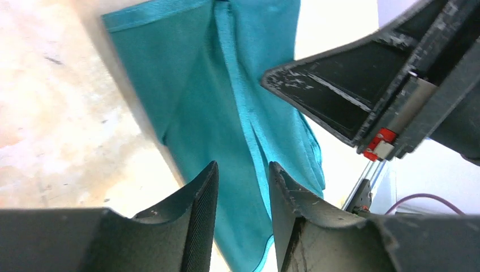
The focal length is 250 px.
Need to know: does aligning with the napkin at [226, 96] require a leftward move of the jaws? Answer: Yes
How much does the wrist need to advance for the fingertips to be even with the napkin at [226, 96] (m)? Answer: 0.073 m more.
